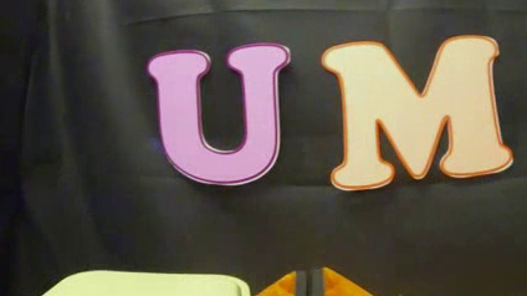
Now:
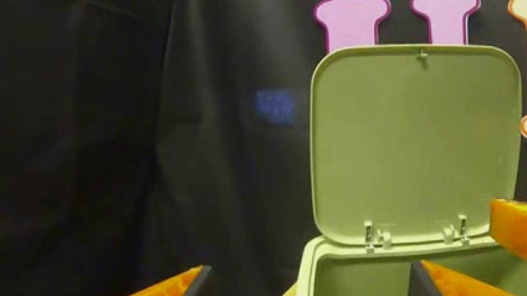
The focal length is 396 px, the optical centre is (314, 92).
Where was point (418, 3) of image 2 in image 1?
[233, 59]
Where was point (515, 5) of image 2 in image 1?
[329, 58]
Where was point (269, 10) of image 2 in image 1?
[112, 63]
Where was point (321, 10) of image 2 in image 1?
[152, 65]
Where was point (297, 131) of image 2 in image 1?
[134, 177]
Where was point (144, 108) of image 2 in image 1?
[6, 153]
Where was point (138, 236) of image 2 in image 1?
[10, 266]
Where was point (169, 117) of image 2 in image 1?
[30, 160]
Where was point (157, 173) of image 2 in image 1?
[22, 211]
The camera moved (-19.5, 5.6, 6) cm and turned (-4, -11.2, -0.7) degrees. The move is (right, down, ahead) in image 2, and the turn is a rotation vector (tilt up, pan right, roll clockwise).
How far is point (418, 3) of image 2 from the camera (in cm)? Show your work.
In image 1: (233, 59)
Lens distortion: too large to triangulate
Depth ≈ 69.0 cm
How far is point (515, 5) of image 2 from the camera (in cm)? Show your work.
In image 1: (329, 58)
Lens distortion: too large to triangulate
Depth ≈ 63.8 cm
